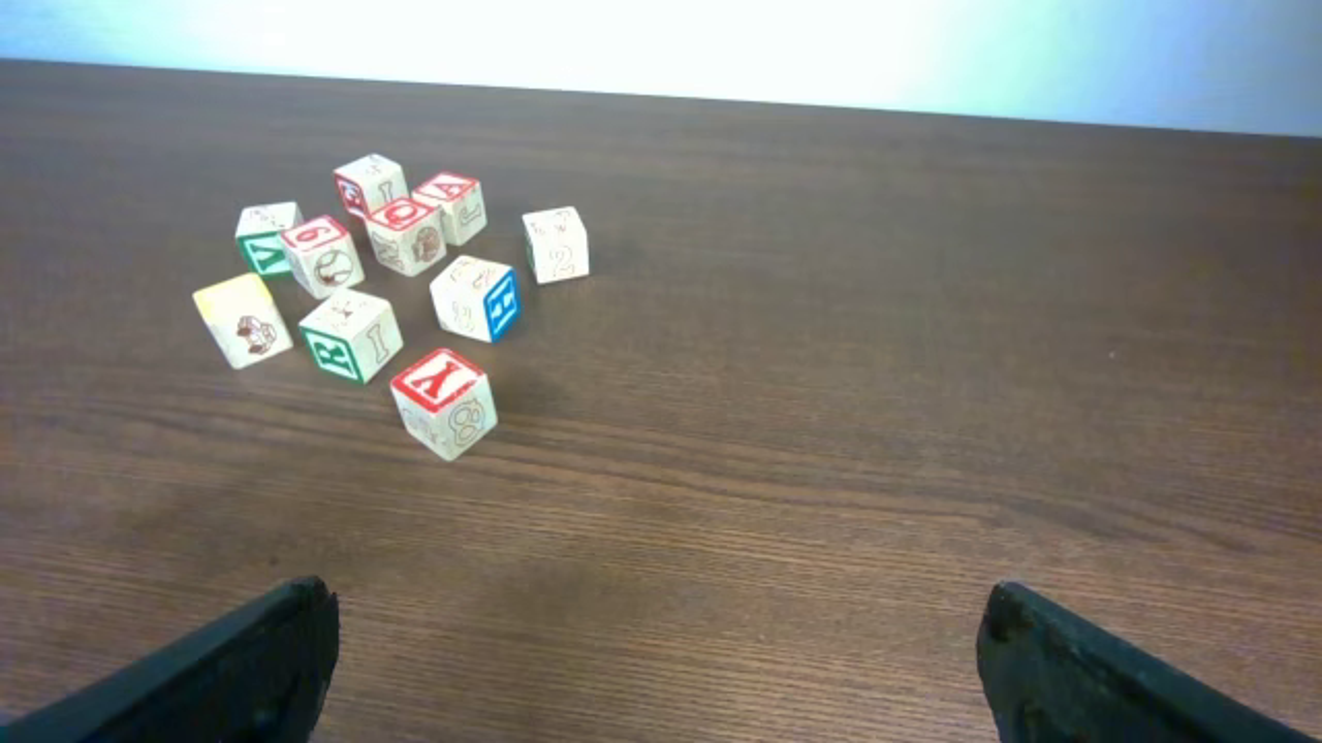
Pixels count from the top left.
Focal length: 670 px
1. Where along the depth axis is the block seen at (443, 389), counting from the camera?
about 28.1cm
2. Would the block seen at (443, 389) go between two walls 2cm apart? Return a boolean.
false
